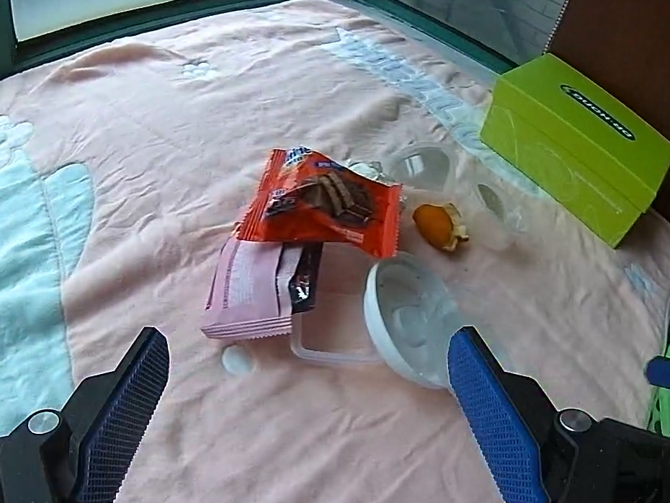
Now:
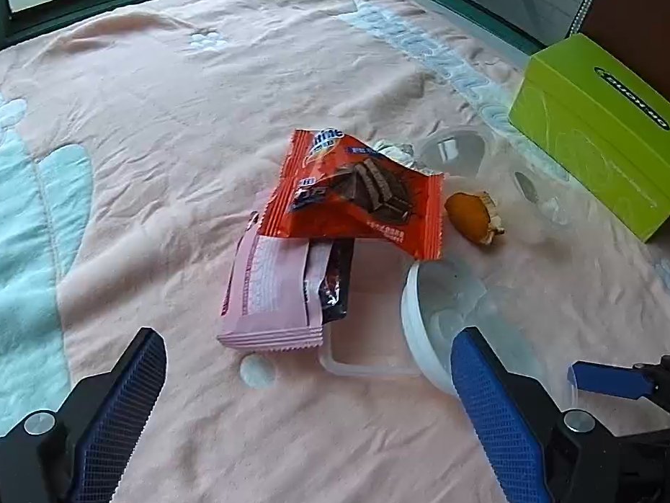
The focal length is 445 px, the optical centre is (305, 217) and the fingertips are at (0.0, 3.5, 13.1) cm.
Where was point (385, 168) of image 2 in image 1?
[348, 179]
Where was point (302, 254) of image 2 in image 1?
[275, 255]
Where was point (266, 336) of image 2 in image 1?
[243, 326]
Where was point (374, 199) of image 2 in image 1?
[337, 206]
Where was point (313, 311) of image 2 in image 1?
[283, 303]
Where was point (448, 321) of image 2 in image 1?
[410, 316]
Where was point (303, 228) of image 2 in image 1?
[276, 233]
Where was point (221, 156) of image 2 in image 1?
[209, 175]
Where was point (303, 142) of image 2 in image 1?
[278, 159]
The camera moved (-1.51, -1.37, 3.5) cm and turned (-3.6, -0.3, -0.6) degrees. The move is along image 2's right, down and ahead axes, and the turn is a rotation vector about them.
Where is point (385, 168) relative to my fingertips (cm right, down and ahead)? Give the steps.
Same point in image 1: (348, 179)
Lens distortion: small
Without the rotation = (348, 179) rotated by (3.6, 0.3, 0.6) degrees = (351, 151)
Disparity in x = 351 - 385 = -34 px
Pixels from centre = 351 - 305 = 46 px
Depth = (focal length * move right - pixels from centre * move ahead) / disparity = (445 * (-1.51) - 46 * 3.5) / (-34) = (-671.95 - 161) / (-34) = -832.95 / (-34) = 24.5 cm
Right of the camera = (x - centre x) * depth / focal length = (385 - 305) * 24.5 / 445 = 4.4 cm
Down from the camera = (y - centre y) * depth / focal length = (168 - 217) * 24.5 / 445 = -2.7 cm
From the fingertips = (right, down, depth) - fingertips = (4.4, -2.7, 24.5) - (0.0, 3.5, 13.1) = (4.4, -6.2, 11.4) cm
Would closing now pinch that exact spot? no
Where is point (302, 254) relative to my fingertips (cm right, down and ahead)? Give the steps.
Same point in image 1: (275, 255)
Lens distortion: small
Without the rotation = (275, 255) rotated by (3.6, 0.3, 0.6) degrees = (277, 227)
Disparity in y = 227 - 254 = -27 px
Pixels from centre = 227 - 217 = 10 px
Depth = (focal length * move down - pixels from centre * move ahead) / disparity = (445 * (-1.37) - 10 * 3.5) / (-27) = (-609.65 - 35) / (-27) = -644.65 / (-27) = 23.9 cm
Right of the camera = (x - centre x) * depth / focal length = (302 - 305) * 23.9 / 445 = -0.2 cm
Down from the camera = (y - centre y) * depth / focal length = (254 - 217) * 23.9 / 445 = 2.0 cm
From the fingertips = (right, down, depth) - fingertips = (-0.2, 2.0, 23.9) - (0.0, 3.5, 13.1) = (-0.2, -1.5, 10.8) cm
Would closing now pinch that exact spot? no
